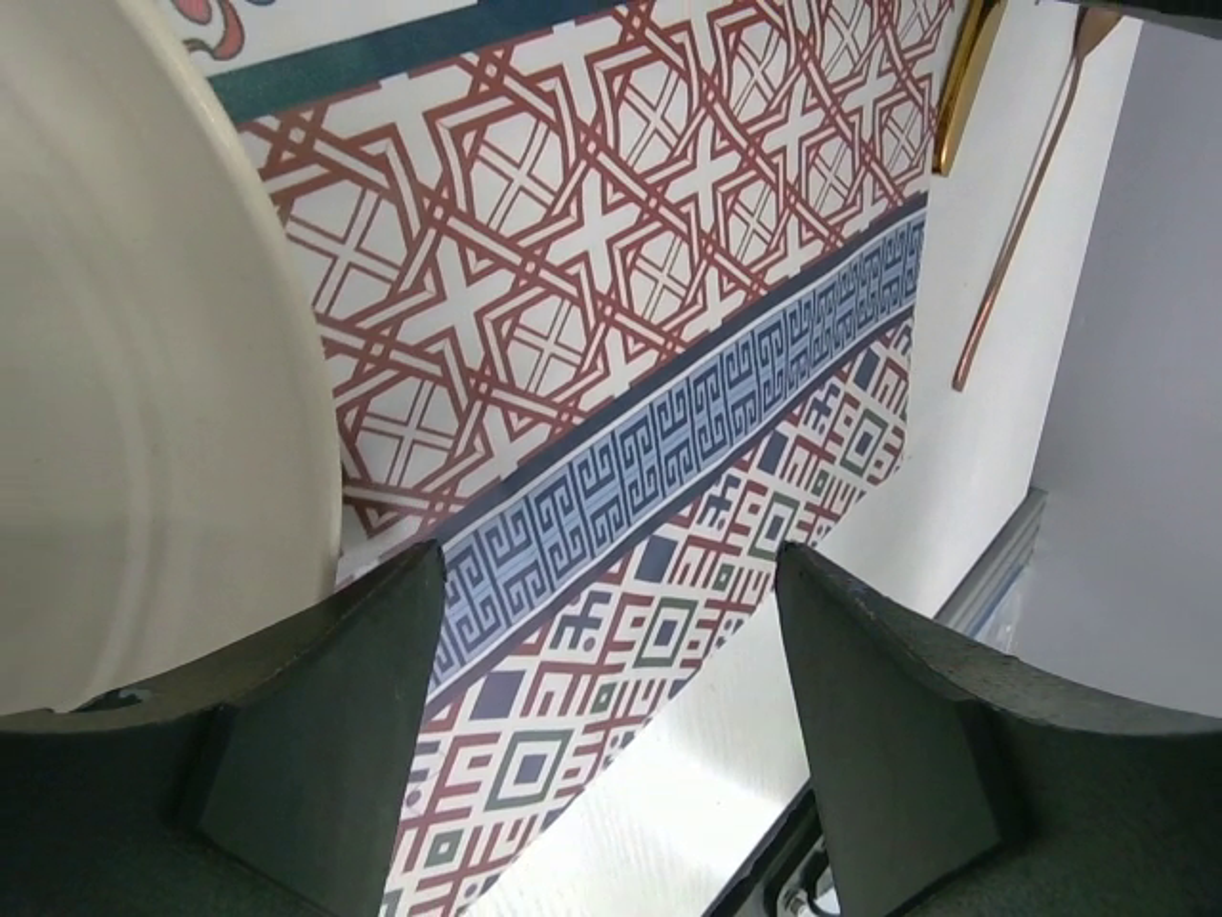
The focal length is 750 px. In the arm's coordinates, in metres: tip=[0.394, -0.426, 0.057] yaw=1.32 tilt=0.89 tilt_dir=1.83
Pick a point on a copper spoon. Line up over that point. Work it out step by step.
Copper spoon: pixel (1096, 27)
Going straight down, the gripper lands at: (496, 496)
Gap right in the image ≈ 0.327 m
Gap up in the image ≈ 0.100 m
Image right, in the arm's axes = (cos(yaw), sin(yaw)) = (cos(1.32), sin(1.32)) = (0.248, 0.969)
Image up, in the arm's axes = (-sin(yaw), cos(yaw)) = (-0.969, 0.248)
Move = gap right × image right + gap up × image up = 0.327 × (0.248, 0.969) + 0.100 × (-0.969, 0.248) = (-0.016, 0.342) m
Target = tip + move = (0.394, -0.426) + (-0.016, 0.342) = (0.378, -0.084) m
Distance to move = √((-0.016)² + 0.342²) = 0.342 m
Already lined up (within 0.02 m)? 0.342 ≥ 0.02, so no
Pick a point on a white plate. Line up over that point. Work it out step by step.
White plate: pixel (172, 449)
Going straight down, the gripper lands at: (496, 496)
Gap right in the image ≈ -0.060 m
Gap up in the image ≈ 0.032 m
Image right, in the arm's axes = (cos(yaw), sin(yaw)) = (cos(1.32), sin(1.32)) = (0.248, 0.969)
Image up, in the arm's axes = (-sin(yaw), cos(yaw)) = (-0.969, 0.248)
Move = gap right × image right + gap up × image up = -0.060 × (0.248, 0.969) + 0.032 × (-0.969, 0.248) = (-0.046, -0.050) m
Target = tip + move = (0.394, -0.426) + (-0.046, -0.050) = (0.348, -0.476) m
Distance to move = √((-0.046)² + (-0.050)²) = 0.068 m
Already lined up (within 0.02 m)? 0.068 ≥ 0.02, so no
